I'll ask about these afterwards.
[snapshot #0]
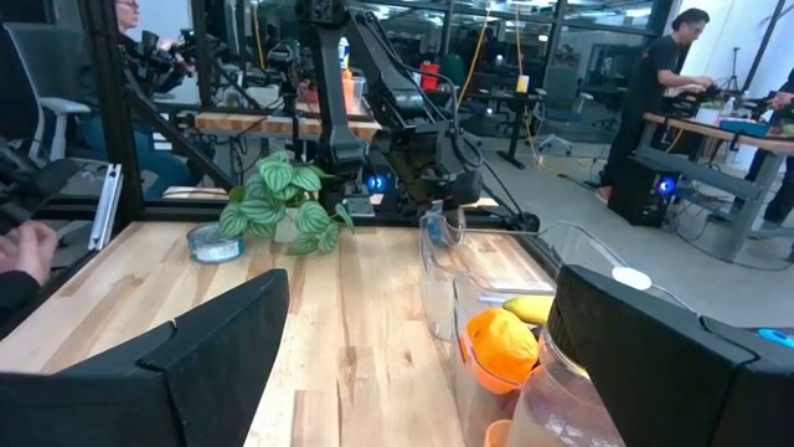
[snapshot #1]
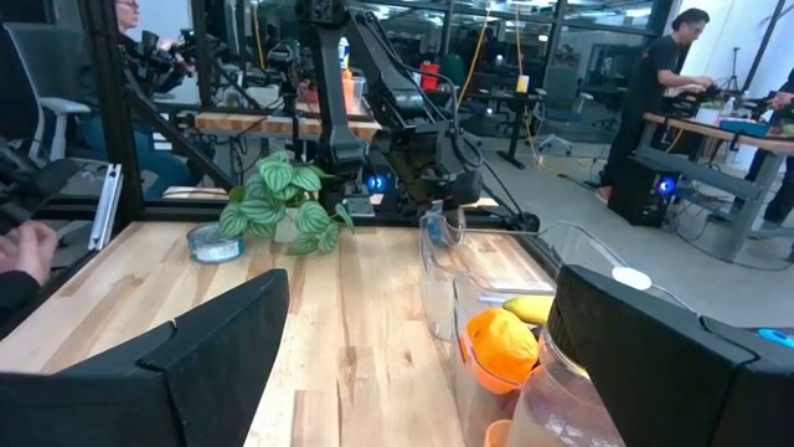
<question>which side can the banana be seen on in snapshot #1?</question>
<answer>Right.</answer>
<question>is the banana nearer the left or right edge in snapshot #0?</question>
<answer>Right.</answer>
